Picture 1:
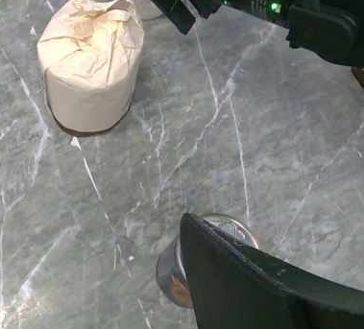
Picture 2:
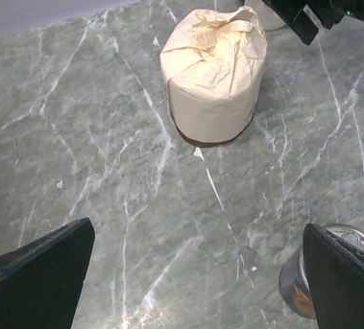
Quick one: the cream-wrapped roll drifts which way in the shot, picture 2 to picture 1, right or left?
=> left
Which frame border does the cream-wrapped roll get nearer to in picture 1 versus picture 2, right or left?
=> left
